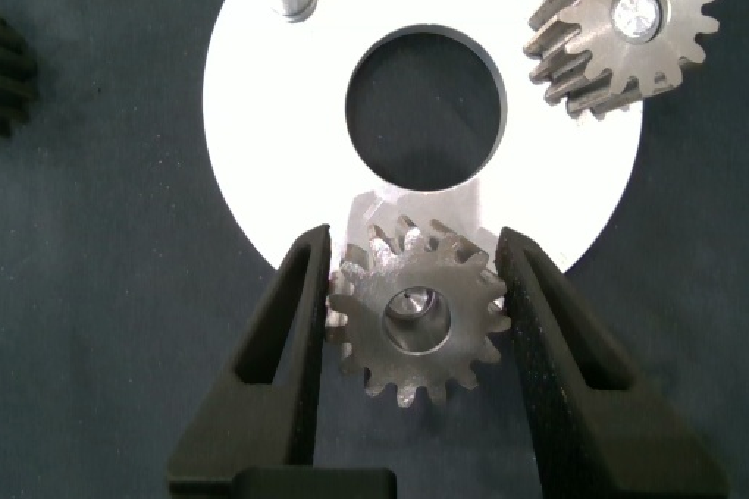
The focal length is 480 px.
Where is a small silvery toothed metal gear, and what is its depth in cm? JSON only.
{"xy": [413, 316], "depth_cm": 11.8}
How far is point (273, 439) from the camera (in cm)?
6.8
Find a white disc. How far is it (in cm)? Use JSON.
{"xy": [300, 184], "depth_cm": 15.1}
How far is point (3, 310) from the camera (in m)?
0.158
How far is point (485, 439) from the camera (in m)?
0.170
